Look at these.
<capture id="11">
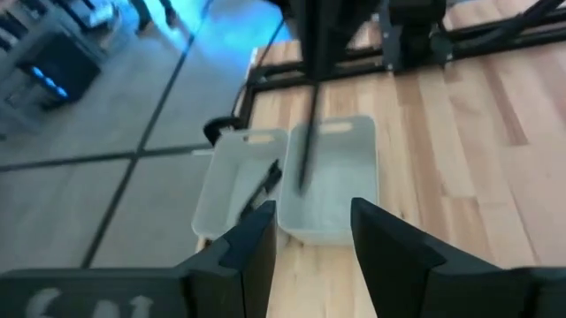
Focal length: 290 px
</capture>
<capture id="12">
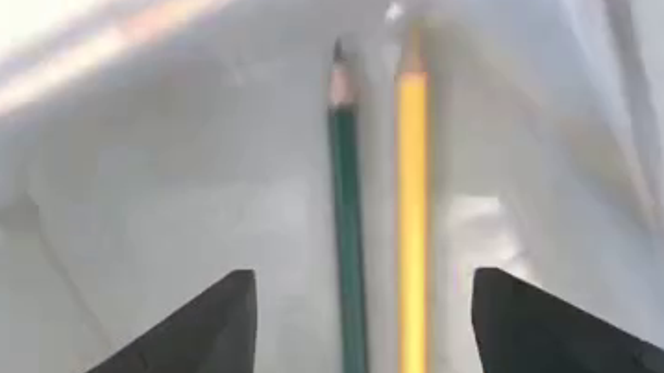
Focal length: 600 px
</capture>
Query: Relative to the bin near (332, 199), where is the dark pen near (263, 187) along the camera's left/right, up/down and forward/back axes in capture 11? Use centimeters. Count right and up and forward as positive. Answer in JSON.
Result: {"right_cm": -11.6, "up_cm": 1.5, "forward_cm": 4.5}
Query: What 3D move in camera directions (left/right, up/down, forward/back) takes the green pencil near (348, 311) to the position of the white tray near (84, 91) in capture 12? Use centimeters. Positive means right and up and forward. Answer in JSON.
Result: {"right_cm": -7.3, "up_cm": 6.3, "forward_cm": -1.2}
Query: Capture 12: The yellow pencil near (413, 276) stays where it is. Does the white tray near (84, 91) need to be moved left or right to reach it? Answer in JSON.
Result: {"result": "right"}
